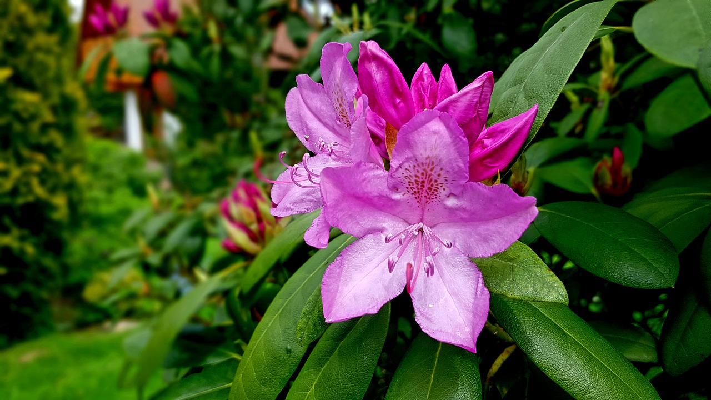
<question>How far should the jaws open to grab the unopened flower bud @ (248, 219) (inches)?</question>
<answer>1.6 inches</answer>
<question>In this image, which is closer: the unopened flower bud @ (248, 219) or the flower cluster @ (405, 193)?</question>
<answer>The flower cluster</answer>
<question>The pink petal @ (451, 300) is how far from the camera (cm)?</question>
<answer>22.2 centimeters</answer>
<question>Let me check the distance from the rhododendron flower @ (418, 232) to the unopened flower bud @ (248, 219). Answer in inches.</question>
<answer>7.6 inches</answer>
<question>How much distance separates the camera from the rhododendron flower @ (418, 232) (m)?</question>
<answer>0.241 meters</answer>
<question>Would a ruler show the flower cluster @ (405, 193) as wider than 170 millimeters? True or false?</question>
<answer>False</answer>
